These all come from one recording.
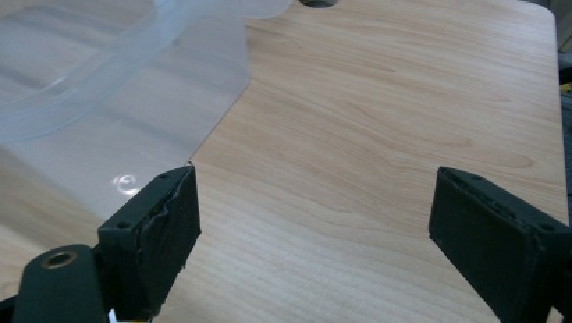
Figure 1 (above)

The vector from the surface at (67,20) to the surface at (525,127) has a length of 46.3 cm.
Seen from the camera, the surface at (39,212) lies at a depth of 20.0 cm.
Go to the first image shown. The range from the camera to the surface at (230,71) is 27.6 cm.
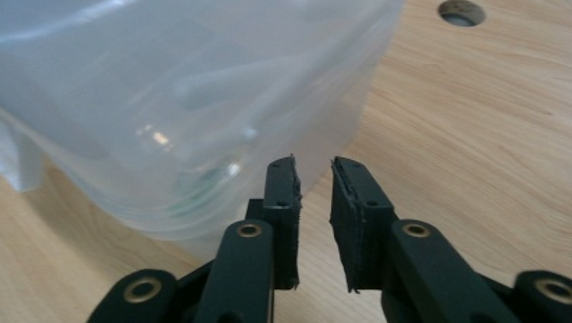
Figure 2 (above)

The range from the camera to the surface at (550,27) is 31.2 cm.
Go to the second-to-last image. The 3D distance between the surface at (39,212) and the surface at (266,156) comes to 15.6 cm.
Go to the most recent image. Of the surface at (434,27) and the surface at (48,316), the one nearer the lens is the surface at (48,316).
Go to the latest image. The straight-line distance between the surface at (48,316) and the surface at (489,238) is 29.5 cm.
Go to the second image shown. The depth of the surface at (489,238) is 20.4 cm.
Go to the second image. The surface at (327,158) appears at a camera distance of 23.2 cm.
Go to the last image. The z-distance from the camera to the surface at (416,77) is 28.4 cm.
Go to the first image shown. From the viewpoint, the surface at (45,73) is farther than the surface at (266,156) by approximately 6.0 cm.
